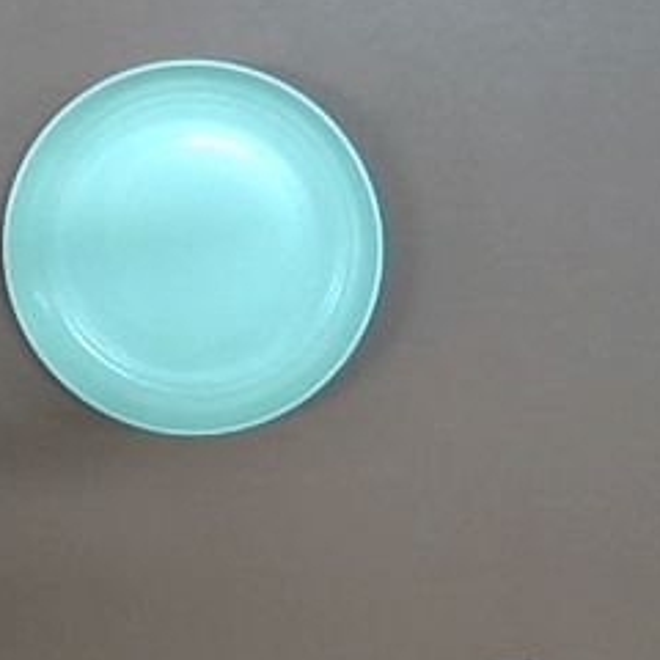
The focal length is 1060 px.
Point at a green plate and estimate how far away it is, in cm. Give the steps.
Location: (191, 221)
Endpoints: (4, 247), (383, 247)
Apparent span = 383 − 4 = 379 px
Actual span ≈ 20.0 cm
Depth = focal length × actual span / apparent span = 1060 × 20.0 / 379 = 55.9 cm
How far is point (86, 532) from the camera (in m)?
0.610
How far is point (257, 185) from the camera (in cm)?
56.4
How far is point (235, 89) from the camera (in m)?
0.550
